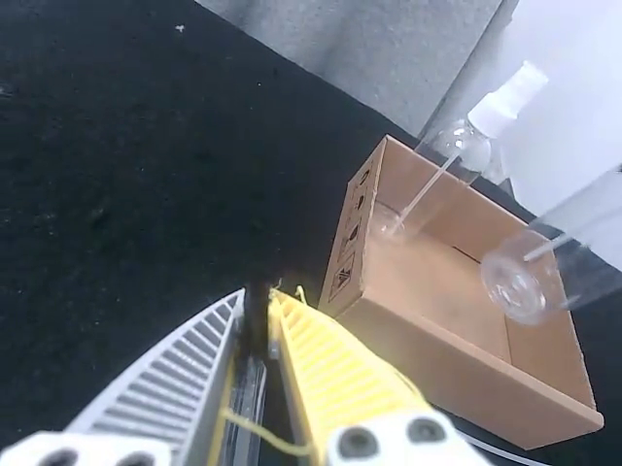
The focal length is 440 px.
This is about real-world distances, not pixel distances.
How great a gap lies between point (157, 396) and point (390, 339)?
0.160m

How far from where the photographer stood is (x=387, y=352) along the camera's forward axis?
23.3cm

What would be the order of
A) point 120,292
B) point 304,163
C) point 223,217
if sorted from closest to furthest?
point 120,292, point 223,217, point 304,163

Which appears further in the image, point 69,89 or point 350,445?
point 69,89

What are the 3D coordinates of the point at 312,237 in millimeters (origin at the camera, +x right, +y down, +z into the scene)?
(8, 6, 289)

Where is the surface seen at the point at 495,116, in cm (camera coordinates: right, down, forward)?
(11.6, -6.6, 26.5)

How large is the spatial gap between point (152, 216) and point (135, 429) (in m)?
0.177

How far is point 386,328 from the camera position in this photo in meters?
0.219

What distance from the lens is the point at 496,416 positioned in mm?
254

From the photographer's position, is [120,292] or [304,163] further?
[304,163]

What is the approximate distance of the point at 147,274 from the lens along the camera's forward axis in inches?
8.60

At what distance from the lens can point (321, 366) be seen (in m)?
0.097

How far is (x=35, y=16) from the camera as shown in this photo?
11.58 inches

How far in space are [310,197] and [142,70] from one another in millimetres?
147

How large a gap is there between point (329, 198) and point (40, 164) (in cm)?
18.2

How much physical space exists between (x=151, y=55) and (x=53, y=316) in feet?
0.702

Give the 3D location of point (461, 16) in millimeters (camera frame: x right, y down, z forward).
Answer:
(187, -245, 516)

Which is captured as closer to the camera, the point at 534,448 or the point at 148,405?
the point at 148,405

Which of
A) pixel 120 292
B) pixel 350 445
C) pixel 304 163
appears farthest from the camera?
pixel 304 163

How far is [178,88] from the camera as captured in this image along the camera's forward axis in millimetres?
316

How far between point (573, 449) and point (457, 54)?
446 millimetres

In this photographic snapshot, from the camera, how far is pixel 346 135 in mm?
386

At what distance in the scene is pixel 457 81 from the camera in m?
0.577
